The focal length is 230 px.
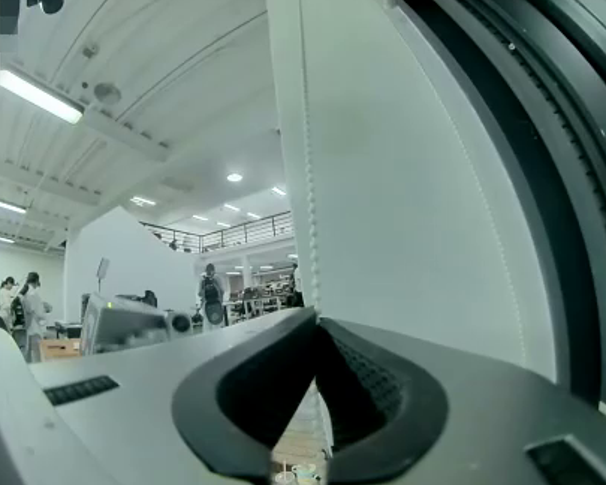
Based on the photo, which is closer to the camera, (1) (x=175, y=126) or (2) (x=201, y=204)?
(1) (x=175, y=126)

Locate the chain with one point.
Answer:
(311, 211)

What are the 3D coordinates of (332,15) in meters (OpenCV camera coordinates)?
(0.046, -0.379, 0.264)

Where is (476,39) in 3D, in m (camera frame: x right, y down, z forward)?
(0.186, -0.209, 0.141)

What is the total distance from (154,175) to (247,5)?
1931 millimetres

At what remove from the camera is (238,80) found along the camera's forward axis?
1417mm

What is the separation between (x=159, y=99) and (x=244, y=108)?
2.365 feet

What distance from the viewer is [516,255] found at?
157mm

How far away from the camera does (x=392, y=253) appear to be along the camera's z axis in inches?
8.18

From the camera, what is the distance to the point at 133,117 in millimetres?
1543

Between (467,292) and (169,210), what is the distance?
4.798 m

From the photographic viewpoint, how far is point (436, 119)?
0.195m

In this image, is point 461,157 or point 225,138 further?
point 225,138

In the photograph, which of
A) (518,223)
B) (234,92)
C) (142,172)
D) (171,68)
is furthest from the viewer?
(142,172)

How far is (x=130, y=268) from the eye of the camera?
398.5cm

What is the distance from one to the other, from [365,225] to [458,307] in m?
0.118

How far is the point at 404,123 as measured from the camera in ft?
0.688

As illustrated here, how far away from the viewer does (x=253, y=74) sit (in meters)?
1.388
